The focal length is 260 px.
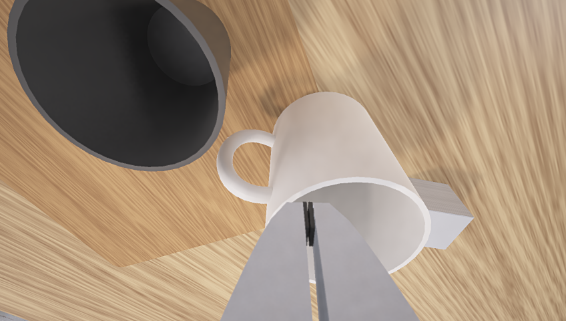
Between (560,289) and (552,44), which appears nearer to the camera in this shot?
(552,44)

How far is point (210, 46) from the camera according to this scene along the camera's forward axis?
0.351 feet

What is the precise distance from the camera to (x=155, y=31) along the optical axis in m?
0.181

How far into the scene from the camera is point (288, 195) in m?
0.128

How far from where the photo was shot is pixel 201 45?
10.3cm

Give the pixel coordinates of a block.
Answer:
(442,212)

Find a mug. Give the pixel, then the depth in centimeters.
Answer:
[331, 156], 13.4 centimeters

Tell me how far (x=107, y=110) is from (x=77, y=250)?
28.1cm

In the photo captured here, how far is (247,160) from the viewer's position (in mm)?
248

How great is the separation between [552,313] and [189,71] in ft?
2.057

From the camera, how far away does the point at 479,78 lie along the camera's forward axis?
20.3 centimetres

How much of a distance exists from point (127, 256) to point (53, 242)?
8.7cm

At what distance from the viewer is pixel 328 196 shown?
0.235 meters

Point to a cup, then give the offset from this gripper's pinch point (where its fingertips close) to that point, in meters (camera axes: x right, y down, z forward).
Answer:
(125, 75), offset (-0.111, -0.076, 0.048)

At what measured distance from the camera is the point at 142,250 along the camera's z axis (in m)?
0.327

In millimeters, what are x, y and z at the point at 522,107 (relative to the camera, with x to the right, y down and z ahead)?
(199, -44, 216)

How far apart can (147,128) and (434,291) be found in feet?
1.410

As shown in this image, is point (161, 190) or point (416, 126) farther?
point (161, 190)

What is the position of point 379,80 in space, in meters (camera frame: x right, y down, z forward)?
(0.076, -0.063, 0.204)

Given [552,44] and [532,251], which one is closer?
[552,44]
